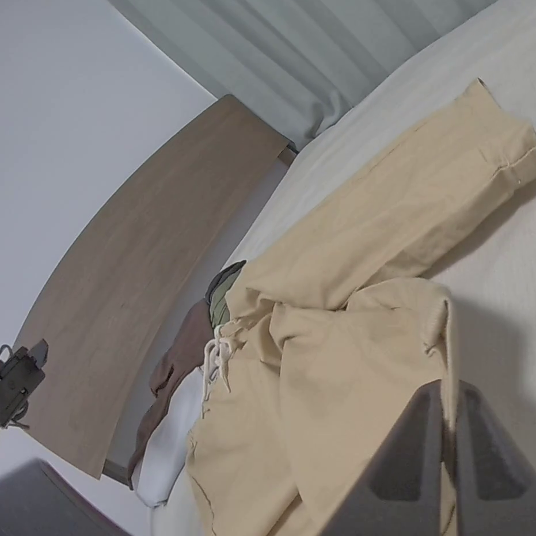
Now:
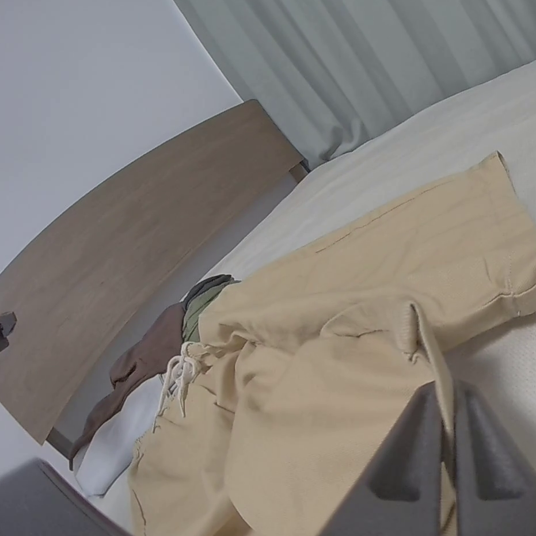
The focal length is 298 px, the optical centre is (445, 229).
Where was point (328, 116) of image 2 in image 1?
[305, 94]
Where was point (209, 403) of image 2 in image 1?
[253, 370]
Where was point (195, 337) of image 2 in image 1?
[225, 318]
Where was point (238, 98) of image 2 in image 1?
[213, 97]
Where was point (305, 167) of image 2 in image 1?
[293, 150]
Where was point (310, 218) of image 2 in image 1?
[310, 189]
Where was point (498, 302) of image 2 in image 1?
[499, 175]
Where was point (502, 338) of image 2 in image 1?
[510, 218]
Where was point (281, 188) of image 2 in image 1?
[274, 174]
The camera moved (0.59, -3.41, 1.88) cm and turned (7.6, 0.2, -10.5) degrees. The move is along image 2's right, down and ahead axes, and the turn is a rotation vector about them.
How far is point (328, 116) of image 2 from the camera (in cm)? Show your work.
Same point in image 1: (305, 94)
Lens distortion: too large to triangulate
Estimated depth ≈ 121.0 cm
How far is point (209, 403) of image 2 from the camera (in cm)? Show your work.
Same point in image 1: (253, 370)
Lens distortion: too large to triangulate
Estimated depth ≈ 19.0 cm
